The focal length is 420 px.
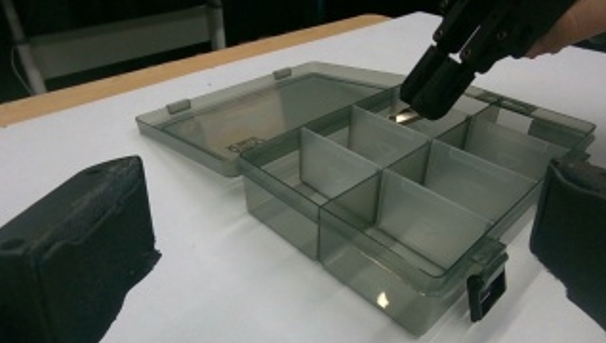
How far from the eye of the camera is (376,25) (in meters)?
0.62

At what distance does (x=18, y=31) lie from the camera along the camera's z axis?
132.8 centimetres

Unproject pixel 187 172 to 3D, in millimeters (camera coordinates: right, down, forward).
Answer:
(-81, 1, 292)

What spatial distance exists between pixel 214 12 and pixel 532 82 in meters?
1.40

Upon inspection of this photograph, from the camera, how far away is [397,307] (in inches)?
7.21

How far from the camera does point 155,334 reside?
0.601 feet

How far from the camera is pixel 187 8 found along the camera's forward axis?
1622 millimetres

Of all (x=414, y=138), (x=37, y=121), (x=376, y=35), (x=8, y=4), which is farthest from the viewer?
(x=8, y=4)

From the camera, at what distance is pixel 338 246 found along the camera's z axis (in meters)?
0.20

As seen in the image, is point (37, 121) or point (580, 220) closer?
point (580, 220)

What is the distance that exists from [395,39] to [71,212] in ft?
1.80

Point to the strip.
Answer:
(404, 113)

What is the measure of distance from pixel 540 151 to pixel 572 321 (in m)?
0.10

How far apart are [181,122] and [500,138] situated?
0.24 m

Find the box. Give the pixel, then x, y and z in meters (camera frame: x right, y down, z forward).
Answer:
[404,281], at (0.041, 0.044, 0.164)

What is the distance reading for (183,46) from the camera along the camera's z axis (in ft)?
5.42

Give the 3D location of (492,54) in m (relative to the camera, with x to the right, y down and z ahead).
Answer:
(0.112, -0.069, 0.244)

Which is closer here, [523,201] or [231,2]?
[523,201]

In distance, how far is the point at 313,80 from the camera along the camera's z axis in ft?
1.38
